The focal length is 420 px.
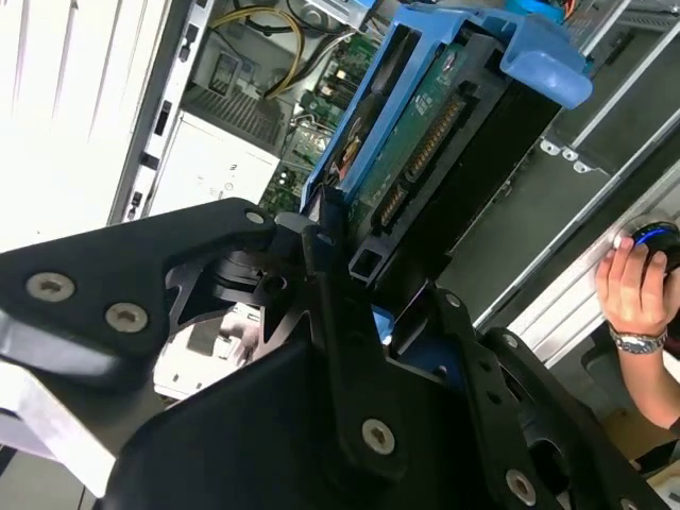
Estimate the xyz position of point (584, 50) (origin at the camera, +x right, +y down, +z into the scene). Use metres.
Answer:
(0.174, -0.143, 0.293)

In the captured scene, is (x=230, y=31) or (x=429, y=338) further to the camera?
(x=230, y=31)

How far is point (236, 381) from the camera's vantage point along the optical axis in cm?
7.0

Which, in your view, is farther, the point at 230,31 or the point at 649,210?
the point at 649,210

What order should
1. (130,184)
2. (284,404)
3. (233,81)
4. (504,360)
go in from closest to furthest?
(284,404)
(504,360)
(233,81)
(130,184)

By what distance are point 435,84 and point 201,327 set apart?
569 mm

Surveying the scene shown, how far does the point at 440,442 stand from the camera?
0.248 ft

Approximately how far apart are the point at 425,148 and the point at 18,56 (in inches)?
19.81

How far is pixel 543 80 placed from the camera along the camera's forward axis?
9.2cm

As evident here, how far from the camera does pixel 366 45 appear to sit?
0.41 m

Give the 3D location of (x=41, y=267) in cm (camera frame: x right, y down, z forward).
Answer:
(-4.8, 0.2, 6.8)

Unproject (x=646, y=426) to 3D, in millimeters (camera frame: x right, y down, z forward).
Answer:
(1510, 850, 2039)

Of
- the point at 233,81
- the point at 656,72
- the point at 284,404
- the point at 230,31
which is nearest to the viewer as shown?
the point at 284,404

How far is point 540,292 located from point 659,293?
246mm

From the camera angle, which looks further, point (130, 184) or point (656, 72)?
point (656, 72)

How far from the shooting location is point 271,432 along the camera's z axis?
64 mm

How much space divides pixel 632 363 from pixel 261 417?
76.9 cm

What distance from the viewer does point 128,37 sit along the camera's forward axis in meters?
0.42

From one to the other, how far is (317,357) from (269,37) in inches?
16.05

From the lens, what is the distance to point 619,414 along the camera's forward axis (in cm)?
208.6

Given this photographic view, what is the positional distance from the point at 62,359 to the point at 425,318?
0.09 m

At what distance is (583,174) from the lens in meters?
0.36

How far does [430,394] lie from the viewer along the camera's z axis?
8.6 cm
